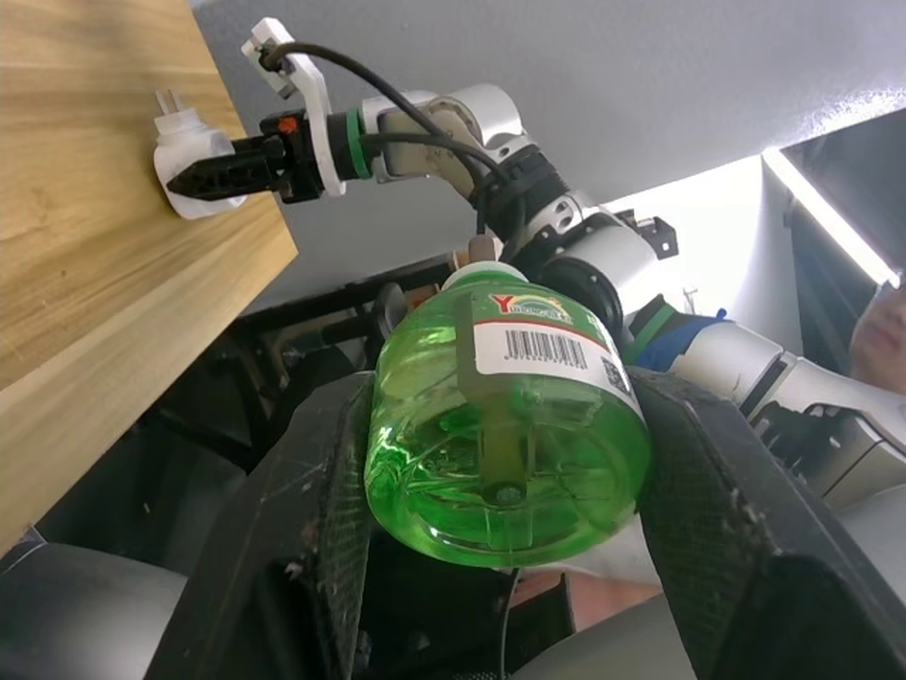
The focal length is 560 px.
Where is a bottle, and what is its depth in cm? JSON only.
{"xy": [511, 449], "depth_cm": 7.6}
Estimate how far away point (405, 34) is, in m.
0.733
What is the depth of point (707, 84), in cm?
82.9
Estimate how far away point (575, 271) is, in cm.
32.3
